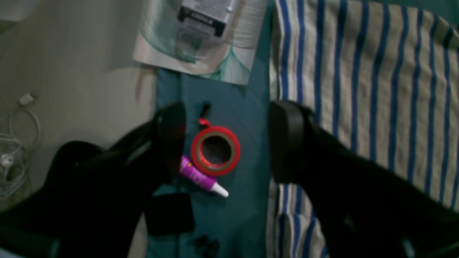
Side to side, the width of the red tape roll located at [214, 169] is about 0.048 meters.
The camera's distance to the purple tube located at [204, 181] comes out to 0.193 meters.
